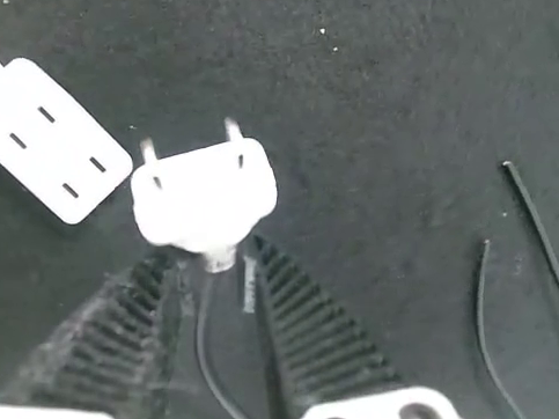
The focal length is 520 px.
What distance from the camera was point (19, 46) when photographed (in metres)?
0.170

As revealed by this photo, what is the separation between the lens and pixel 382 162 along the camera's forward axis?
22.0cm

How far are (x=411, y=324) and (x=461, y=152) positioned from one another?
7.9cm

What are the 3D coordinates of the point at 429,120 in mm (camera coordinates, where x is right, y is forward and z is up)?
(63, 223, 37)

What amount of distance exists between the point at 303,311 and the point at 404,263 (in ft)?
0.465

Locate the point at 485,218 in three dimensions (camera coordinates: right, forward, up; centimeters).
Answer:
(9.2, 24.2, -0.4)

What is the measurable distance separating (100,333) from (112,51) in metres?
0.121

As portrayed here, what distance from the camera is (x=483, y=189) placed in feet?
0.783

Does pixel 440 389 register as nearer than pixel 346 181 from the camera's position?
No

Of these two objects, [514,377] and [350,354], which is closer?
[350,354]

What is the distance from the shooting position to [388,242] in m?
0.229

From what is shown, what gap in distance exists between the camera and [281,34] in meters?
0.196

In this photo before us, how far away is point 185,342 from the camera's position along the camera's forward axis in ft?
0.688

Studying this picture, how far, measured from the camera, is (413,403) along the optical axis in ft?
0.253

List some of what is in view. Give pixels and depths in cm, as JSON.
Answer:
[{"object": "white outlet socket block", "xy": [44, 154], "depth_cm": 17.1}, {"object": "white two-prong plug", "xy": [201, 193], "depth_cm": 9.6}]

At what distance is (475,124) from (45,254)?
0.182 metres

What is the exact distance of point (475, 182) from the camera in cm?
23.7
